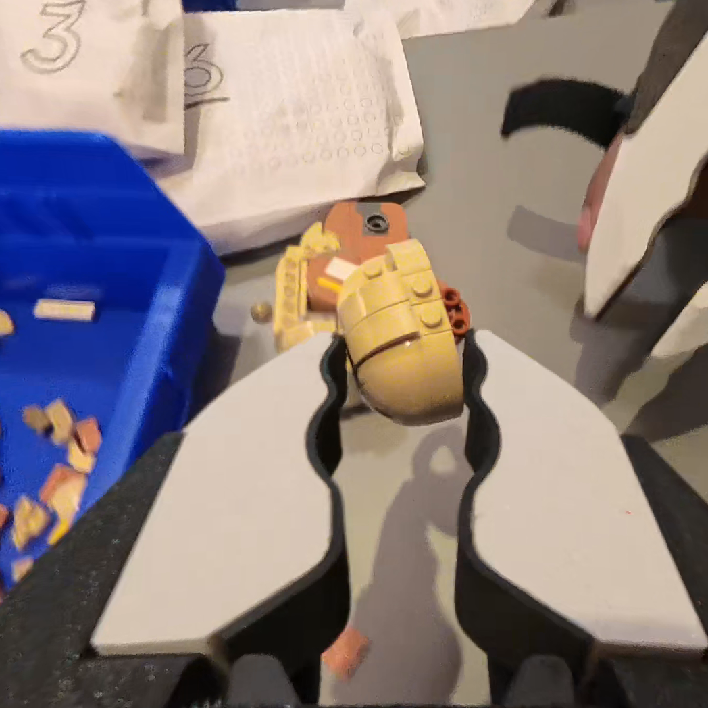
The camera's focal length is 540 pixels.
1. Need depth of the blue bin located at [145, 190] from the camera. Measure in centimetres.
22.7 cm.
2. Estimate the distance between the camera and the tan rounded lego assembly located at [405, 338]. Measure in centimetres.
12.2 cm.
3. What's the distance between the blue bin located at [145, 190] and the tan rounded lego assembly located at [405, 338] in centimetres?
15.2 cm.
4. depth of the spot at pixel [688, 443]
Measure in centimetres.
21.5 cm.
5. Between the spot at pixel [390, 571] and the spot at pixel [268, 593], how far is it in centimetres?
16.3 cm.
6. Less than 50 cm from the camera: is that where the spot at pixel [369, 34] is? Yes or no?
Yes.
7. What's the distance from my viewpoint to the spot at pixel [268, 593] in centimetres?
6.7 cm.
